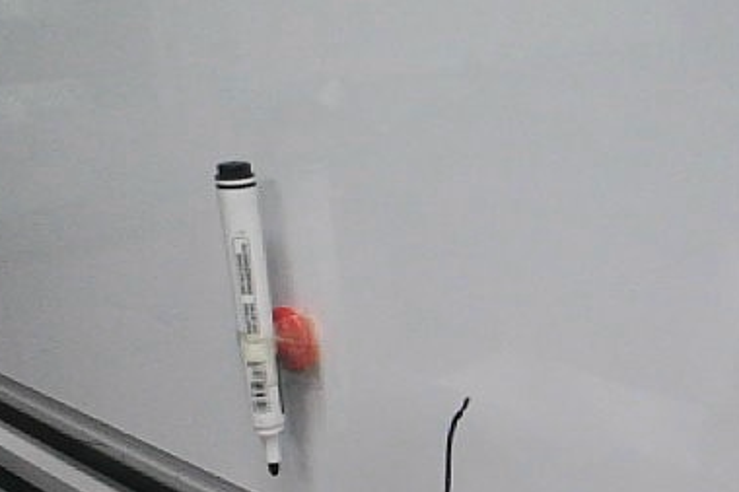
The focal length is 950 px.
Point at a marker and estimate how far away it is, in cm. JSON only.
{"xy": [234, 177], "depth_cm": 37.7}
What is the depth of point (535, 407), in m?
0.343
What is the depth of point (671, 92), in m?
0.273
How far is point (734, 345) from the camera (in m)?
0.287
